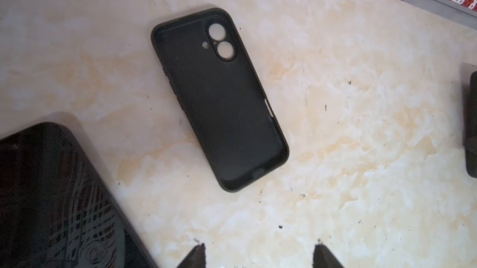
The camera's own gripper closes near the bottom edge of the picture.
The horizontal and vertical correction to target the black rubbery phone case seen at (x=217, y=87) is 1.5 inches left and 2.2 inches up.
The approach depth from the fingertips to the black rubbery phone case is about 4.8 inches.
